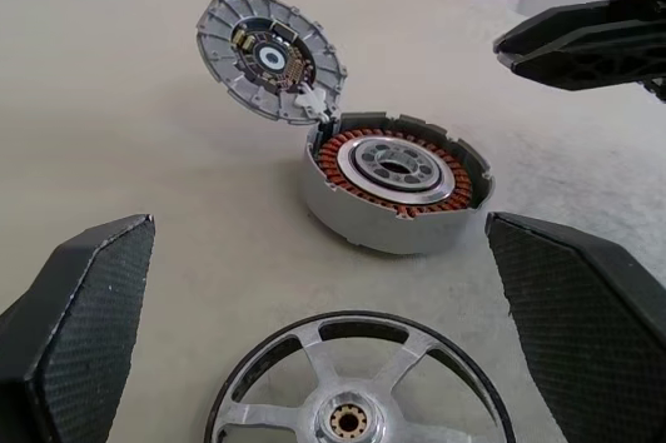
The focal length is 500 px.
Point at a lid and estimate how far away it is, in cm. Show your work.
Pixel: (274, 59)
Edge pixels: (204, 12), (338, 102)
Span in the image = sqrt((338 - 204)**2 + (102 - 12)**2) = 161 px
Real span ~ 8.8 cm
Depth = focal length * real span / span in the image = 500 * 8.8 / 161 = 27.3 cm
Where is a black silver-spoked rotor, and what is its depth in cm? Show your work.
Pixel: (353, 431)
Edge pixels: (217, 397), (498, 397)
Span in the image = 498 - 217 = 281 px
Real span ~ 8.4 cm
Depth = focal length * real span / span in the image = 500 * 8.4 / 281 = 14.9 cm
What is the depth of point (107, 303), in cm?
7.6
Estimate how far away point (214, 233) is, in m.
0.23
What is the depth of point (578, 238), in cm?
8.0
